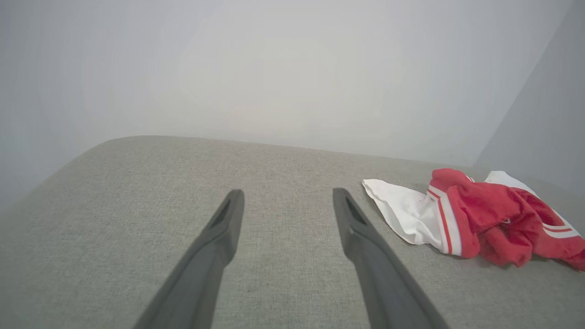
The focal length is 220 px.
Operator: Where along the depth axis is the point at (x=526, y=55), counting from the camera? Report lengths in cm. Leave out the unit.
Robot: 56.8
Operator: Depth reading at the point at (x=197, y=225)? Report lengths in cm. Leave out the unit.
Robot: 25.3
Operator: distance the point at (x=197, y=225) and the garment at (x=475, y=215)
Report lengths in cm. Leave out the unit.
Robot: 31.7
